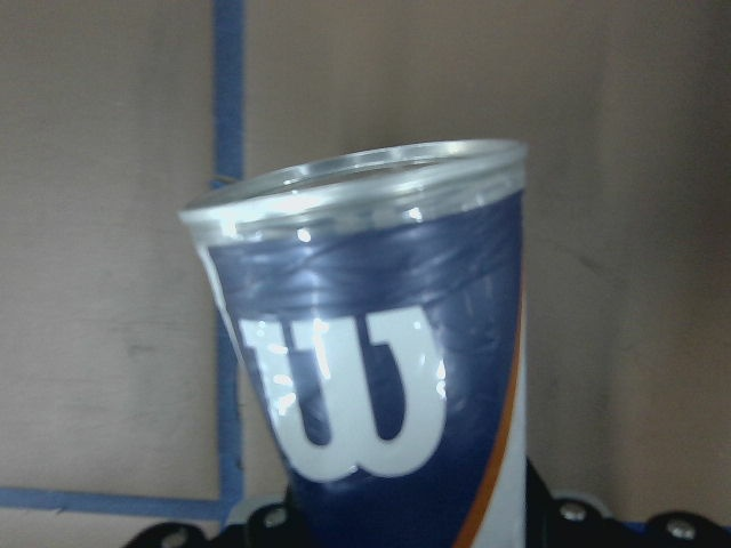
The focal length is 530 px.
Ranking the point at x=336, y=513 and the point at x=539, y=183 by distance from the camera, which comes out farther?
point at x=539, y=183
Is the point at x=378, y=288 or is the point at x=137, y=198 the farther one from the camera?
point at x=137, y=198
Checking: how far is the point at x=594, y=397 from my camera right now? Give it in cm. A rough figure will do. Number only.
21
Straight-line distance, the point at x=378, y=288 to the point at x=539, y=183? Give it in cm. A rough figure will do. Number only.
10
